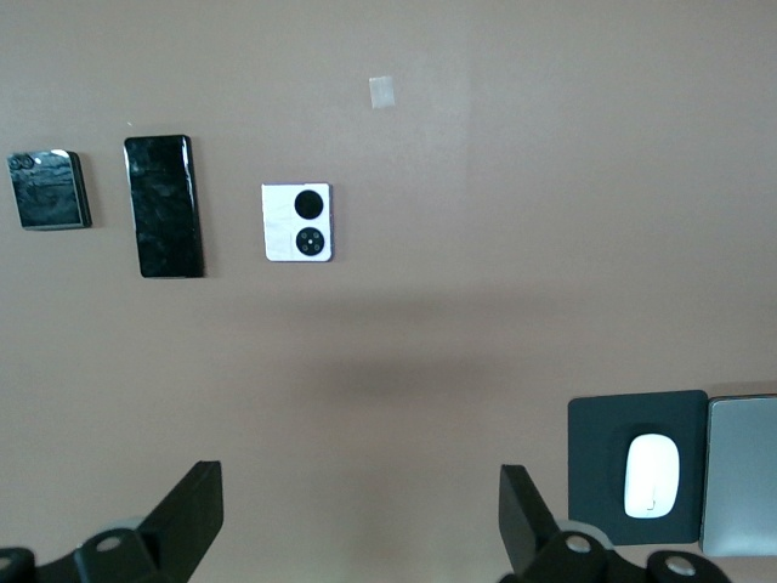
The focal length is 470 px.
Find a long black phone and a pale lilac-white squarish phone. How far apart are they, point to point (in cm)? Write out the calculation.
Long black phone: pixel (164, 204), depth: about 52.5 cm
Pale lilac-white squarish phone: pixel (296, 222), depth: about 51.8 cm
Difference across the image: about 15.2 cm
Depth difference = 52.5 - 51.8 = 0.7 cm
Distance = sqrt(difference across the image^2 + depth difference^2) = sqrt(15.2^2 + 0.7^2) = 15.2 cm
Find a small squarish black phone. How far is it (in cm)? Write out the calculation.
Pixel: (49, 192)
Edge pixels: (42, 150), (56, 229)
Apparent size = sqrt((56 - 42)^2 + (229 - 150)^2) = 80 px
Real size: about 8.6 cm
Distance from the camera = focal length * real size / apparent size = 470 * 8.6 / 80 = 50.5 cm
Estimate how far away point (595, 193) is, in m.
0.503
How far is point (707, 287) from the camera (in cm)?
51.9
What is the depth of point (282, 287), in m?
0.543
